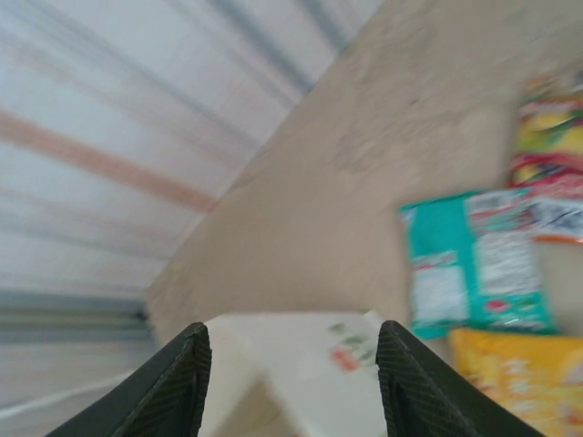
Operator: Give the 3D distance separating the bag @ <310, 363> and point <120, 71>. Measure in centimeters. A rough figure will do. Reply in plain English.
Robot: The 3D distance between the bag @ <310, 363> and point <120, 71> comes to 40 cm.
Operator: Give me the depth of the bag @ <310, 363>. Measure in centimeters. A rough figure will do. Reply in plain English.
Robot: From where the picture was taken, the bag @ <310, 363> is about 25 cm away.
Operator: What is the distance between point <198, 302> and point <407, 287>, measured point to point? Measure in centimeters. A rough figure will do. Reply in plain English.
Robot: The Euclidean distance from point <198, 302> to point <407, 287> measures 36 cm.
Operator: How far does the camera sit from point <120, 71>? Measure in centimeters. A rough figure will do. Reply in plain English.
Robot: From the viewpoint of this photo, point <120, 71> is 43 cm away.
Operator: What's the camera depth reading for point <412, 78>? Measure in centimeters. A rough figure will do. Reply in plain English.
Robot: Along the camera's viewing axis, point <412, 78> is 49 cm out.
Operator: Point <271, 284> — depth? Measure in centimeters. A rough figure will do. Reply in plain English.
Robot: The camera is separated from point <271, 284> by 54 cm.
